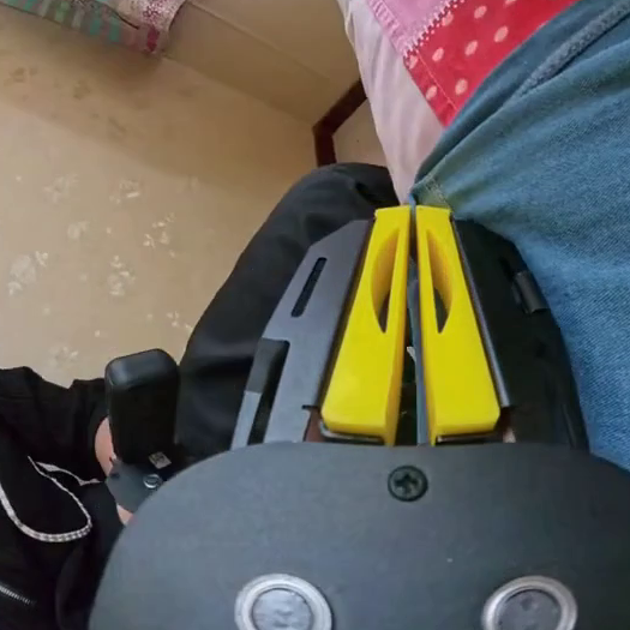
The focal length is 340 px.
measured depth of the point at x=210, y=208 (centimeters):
103.2
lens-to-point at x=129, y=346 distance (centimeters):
77.5
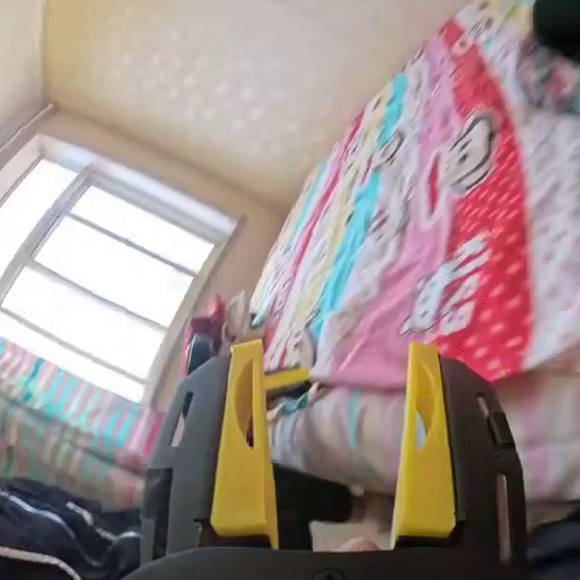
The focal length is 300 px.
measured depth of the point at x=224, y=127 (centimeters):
207.7
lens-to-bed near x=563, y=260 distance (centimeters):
17.2
